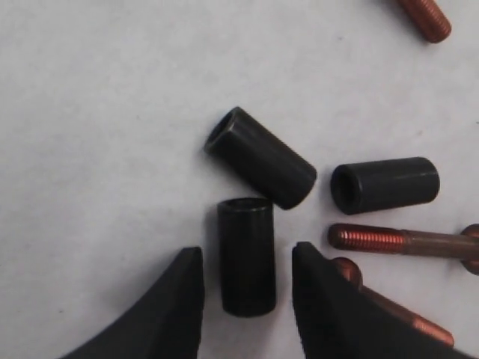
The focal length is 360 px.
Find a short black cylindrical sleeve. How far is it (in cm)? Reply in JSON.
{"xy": [246, 258], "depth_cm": 10.8}
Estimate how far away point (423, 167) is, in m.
0.126
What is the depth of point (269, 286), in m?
0.111
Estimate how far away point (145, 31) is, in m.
0.108
